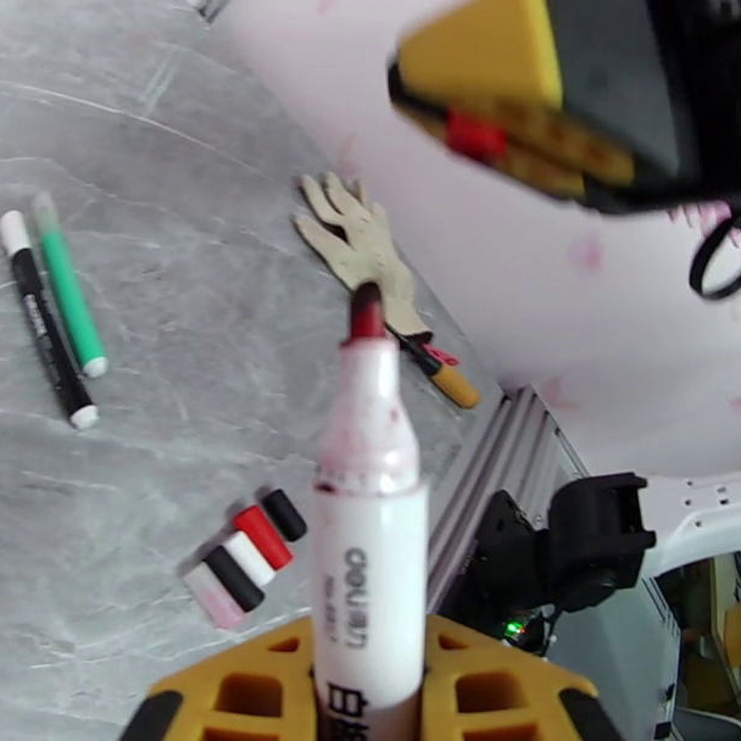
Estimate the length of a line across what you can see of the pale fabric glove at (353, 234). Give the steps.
Real size ≈ 17.1 cm
Edges: (303, 178), (414, 303)
Apparent size = √((414 - 303)² + (303 - 178)²) = 167 px
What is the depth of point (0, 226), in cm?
23.3
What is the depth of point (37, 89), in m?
0.293
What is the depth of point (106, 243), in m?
0.297
